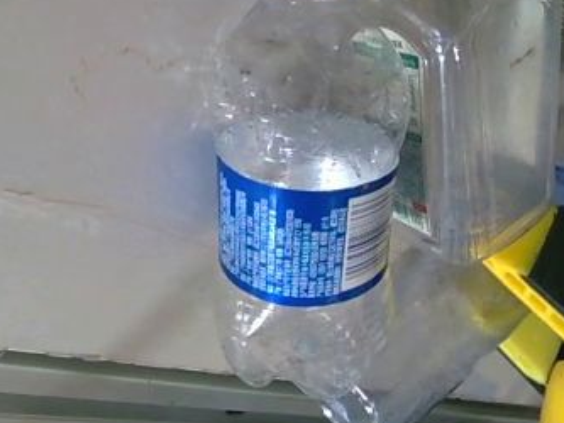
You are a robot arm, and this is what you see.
The depth at pixel <544, 27> is 218 millimetres.
The depth at pixel <224, 192> is 206 millimetres.
The depth at pixel <364, 296> is 219 millimetres.
The depth at pixel <437, 29> is 204 millimetres.
The depth at pixel <385, 225> is 212 millimetres.
